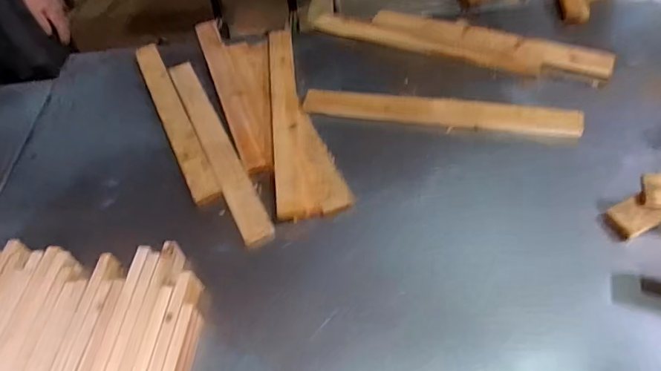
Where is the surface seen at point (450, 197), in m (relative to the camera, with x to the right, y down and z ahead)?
(0.211, 0.022, 0.782)

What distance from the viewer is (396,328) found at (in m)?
0.613

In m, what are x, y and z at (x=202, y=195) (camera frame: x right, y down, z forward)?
(-0.221, 0.017, 0.767)

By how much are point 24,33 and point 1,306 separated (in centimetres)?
80.7

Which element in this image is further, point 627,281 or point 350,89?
point 350,89

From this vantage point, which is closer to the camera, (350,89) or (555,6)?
(350,89)

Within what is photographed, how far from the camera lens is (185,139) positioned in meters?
0.846

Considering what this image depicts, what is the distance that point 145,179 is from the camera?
0.809m

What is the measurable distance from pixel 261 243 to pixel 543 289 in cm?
42.2

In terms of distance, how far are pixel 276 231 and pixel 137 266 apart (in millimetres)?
213

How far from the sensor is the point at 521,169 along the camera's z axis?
0.786 metres

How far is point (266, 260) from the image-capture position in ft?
2.247

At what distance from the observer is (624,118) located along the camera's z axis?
0.848m

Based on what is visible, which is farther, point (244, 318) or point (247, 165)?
point (247, 165)

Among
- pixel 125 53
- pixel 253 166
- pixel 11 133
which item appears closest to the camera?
pixel 253 166

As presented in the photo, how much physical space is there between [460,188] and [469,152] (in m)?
0.076

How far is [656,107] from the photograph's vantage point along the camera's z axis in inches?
33.52

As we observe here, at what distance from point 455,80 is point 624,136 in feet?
1.065

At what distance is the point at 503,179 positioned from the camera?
2.568ft

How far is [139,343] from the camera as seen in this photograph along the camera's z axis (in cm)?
58.0

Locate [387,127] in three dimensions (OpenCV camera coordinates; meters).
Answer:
(0.109, -0.112, 0.855)

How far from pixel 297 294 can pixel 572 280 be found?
0.396 metres

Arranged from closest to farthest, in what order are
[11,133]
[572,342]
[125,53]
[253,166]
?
1. [572,342]
2. [253,166]
3. [11,133]
4. [125,53]
